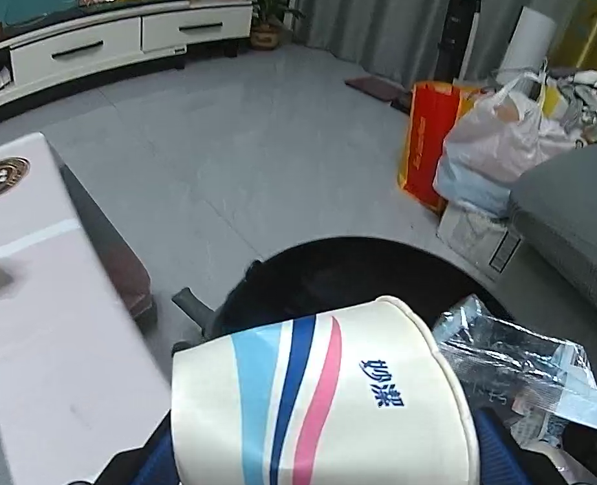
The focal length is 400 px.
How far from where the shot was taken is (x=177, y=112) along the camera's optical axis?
56.58 inches

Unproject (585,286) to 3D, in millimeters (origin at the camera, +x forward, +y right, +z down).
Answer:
(487, 433, 50)

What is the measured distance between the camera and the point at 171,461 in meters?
0.094

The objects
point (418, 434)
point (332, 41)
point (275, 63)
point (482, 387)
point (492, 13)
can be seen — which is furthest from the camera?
point (332, 41)

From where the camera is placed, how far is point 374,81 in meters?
1.977

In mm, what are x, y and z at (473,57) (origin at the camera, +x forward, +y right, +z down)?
(1606, 786, -904)

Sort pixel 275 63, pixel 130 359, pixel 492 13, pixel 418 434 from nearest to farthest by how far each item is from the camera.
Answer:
pixel 418 434
pixel 130 359
pixel 492 13
pixel 275 63

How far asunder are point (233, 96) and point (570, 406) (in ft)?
5.473

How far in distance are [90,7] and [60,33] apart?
227 millimetres

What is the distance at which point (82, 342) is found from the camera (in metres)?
0.213

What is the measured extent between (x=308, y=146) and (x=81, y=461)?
4.106 ft

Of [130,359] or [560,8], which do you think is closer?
[130,359]

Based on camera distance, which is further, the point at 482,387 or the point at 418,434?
the point at 482,387

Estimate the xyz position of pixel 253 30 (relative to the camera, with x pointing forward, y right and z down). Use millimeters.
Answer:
(2075, -275, -1245)

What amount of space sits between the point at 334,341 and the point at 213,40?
2.073 meters

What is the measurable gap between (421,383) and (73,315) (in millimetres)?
218

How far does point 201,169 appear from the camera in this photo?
1.142 m

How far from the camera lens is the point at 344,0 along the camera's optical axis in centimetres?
209.1

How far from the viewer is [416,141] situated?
107.1cm

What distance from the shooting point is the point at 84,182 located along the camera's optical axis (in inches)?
41.49

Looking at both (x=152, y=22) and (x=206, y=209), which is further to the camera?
(x=152, y=22)

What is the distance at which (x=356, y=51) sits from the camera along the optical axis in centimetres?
220.7
